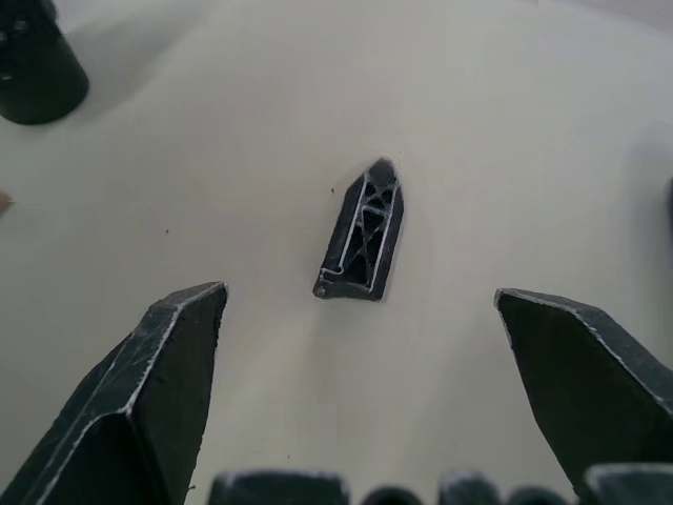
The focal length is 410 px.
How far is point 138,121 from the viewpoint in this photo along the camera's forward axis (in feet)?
0.683

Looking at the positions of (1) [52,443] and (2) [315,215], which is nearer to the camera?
(1) [52,443]

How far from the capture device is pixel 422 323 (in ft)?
0.552

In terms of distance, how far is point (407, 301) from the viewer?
17.3cm

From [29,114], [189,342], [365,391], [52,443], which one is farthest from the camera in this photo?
[29,114]

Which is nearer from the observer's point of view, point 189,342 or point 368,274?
point 189,342

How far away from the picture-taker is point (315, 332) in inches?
6.52

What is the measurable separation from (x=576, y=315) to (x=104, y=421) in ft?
0.250

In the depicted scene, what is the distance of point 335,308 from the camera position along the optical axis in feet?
0.560

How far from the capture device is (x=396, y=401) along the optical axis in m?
0.153

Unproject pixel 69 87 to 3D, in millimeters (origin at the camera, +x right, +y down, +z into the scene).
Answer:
(-135, -82, 204)

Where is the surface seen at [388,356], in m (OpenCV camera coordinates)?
(0.020, 0.041, 0.162)

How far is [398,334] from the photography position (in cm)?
16.6

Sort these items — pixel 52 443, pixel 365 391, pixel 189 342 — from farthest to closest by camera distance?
pixel 365 391, pixel 189 342, pixel 52 443

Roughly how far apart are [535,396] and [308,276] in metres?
0.106

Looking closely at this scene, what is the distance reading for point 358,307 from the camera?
0.171 m

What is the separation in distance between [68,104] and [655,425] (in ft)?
0.834

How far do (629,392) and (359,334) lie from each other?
111 mm

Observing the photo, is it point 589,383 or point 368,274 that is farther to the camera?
point 368,274

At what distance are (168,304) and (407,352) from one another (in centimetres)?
10.9

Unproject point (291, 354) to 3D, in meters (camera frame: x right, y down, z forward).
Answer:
(-0.018, 0.039, 0.161)

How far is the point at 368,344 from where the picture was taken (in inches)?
6.46

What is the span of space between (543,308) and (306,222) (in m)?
0.120
